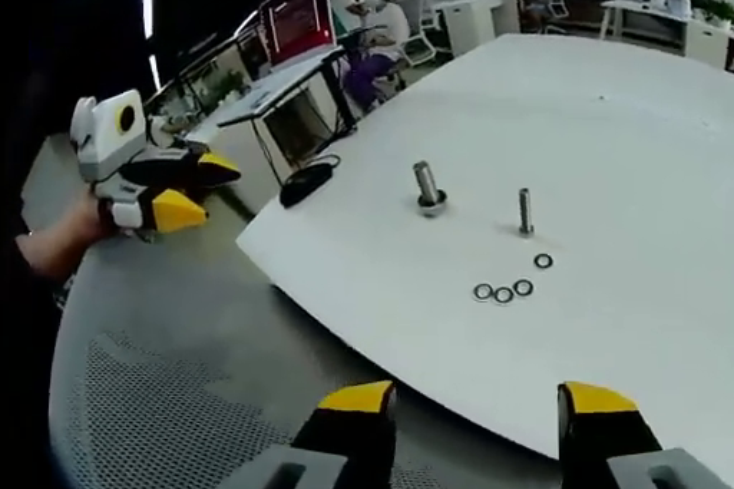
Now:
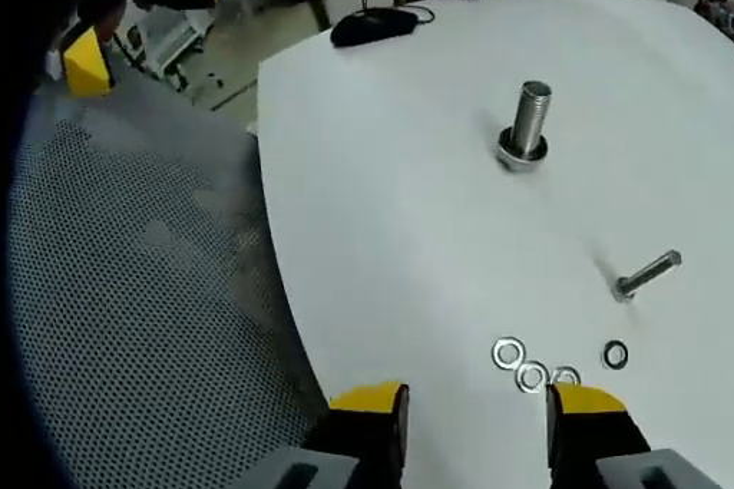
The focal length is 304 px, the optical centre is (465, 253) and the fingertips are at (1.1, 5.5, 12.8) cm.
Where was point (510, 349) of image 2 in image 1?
[483, 290]
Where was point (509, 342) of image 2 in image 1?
[481, 287]
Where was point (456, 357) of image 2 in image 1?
[457, 311]
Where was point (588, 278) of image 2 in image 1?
[502, 238]
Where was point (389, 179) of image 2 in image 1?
[373, 258]
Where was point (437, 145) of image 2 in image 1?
[388, 227]
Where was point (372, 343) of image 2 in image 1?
[410, 333]
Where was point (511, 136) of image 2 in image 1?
[424, 199]
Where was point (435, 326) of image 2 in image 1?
[437, 304]
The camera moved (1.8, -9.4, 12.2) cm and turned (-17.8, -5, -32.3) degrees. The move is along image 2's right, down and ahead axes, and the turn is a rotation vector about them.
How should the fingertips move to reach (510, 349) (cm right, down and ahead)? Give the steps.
In image 1: (483, 290)
Lens distortion: small
With the camera's turn undone = (483, 290) rotated by (17.8, 5, 32.3) degrees = (512, 211)
Disparity in y = 211 - 349 = -138 px
Pixels from centre = 211 - 253 = -42 px
Depth = (focal length × move down - pixels from centre × move ahead) / disparity = (304 × (-9.4) - (-42) × 12.2) / (-138) = (-2857.6 - (-512.4)) / (-138) = -2345.2 / (-138) = 17.0 cm
Right of the camera ≈ 2.7 cm
Down from the camera ≈ 5.6 cm
From the fingertips = (right, down, depth) - fingertips = (2.7, 5.6, 17.0) - (1.1, 5.5, 12.8) = (1.6, 0.1, 4.2) cm
If I closed now, would that point be between the fingertips? no
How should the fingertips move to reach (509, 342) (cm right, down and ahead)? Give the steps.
In image 1: (481, 287)
Lens distortion: small
With the camera's turn undone = (481, 287) rotated by (17.8, 5, 32.3) degrees = (512, 207)
Disparity in y = 207 - 342 = -135 px
Pixels from centre = 207 - 253 = -46 px
Depth = (focal length × move down - pixels from centre × move ahead) / disparity = (304 × (-9.4) - (-46) × 12.2) / (-135) = (-2857.6 - (-561.2)) / (-135) = -2296.4 / (-135) = 17.0 cm
Right of the camera ≈ 2.6 cm
Down from the camera ≈ 5.2 cm
From the fingertips = (right, down, depth) - fingertips = (2.6, 5.2, 17.0) - (1.1, 5.5, 12.8) = (1.5, -0.3, 4.2) cm
If I closed now, would that point be between the fingertips? no
